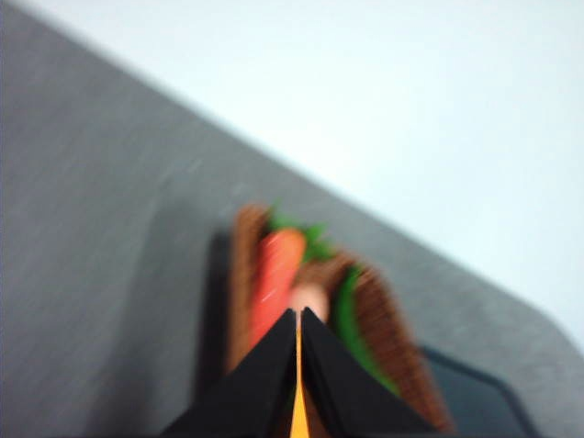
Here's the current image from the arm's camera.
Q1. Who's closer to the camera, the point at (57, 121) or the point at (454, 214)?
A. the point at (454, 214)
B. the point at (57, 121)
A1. B. the point at (57, 121)

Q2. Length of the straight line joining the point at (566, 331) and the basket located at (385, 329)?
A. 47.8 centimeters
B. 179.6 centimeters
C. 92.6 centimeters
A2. C. 92.6 centimeters

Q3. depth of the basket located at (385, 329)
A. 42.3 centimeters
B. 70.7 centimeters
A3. A. 42.3 centimeters

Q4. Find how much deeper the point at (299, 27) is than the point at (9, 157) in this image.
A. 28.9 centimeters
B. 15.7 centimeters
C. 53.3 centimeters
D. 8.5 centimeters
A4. A. 28.9 centimeters

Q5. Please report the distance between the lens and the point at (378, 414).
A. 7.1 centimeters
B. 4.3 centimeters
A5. A. 7.1 centimeters

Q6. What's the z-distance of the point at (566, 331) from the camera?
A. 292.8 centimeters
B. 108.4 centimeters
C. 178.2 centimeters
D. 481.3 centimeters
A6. B. 108.4 centimeters

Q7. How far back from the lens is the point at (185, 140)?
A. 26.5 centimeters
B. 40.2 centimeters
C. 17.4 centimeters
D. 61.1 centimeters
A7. D. 61.1 centimeters

